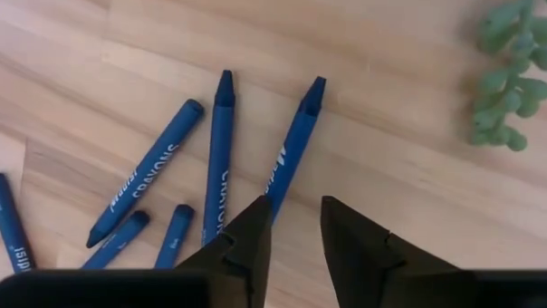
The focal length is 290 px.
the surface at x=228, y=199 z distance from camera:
0.122 m.
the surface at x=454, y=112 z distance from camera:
0.099 m.
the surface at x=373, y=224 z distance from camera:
0.081 m.
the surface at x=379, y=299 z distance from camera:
0.063 m.
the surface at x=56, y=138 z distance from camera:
0.132 m.
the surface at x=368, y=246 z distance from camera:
0.068 m.
